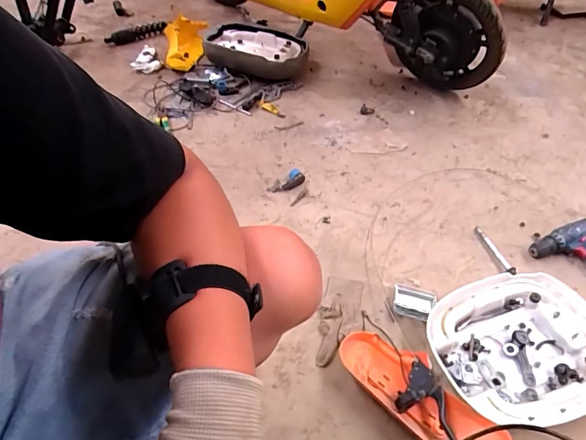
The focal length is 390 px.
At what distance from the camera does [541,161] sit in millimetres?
1228

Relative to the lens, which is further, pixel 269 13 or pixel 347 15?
pixel 269 13

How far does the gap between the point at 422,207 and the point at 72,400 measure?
928 millimetres

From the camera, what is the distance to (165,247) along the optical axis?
29.6 centimetres

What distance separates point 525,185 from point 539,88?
27.36 inches

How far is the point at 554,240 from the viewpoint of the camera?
94.0 centimetres

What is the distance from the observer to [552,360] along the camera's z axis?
770mm

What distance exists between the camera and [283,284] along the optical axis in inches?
13.91

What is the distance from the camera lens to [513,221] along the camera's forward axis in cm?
105.7

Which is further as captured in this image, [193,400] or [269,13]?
[269,13]

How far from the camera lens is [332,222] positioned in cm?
100.9

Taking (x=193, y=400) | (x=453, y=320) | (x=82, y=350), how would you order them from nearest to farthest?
(x=193, y=400) < (x=82, y=350) < (x=453, y=320)

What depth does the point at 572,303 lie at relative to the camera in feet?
2.758

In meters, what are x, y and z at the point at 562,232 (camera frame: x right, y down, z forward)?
(0.654, 0.031, 0.954)

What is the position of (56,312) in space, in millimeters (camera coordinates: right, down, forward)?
(-209, 81, 346)

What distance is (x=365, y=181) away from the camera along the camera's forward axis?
1.123 meters

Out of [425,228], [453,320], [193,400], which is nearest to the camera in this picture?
[193,400]

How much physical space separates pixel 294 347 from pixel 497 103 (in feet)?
4.084

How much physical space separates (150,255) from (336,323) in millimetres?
577

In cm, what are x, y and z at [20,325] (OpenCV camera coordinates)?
(-25.7, 10.0, 37.0)

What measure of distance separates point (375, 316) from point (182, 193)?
0.623m

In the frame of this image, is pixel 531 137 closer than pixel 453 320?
No

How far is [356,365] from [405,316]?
0.519 feet
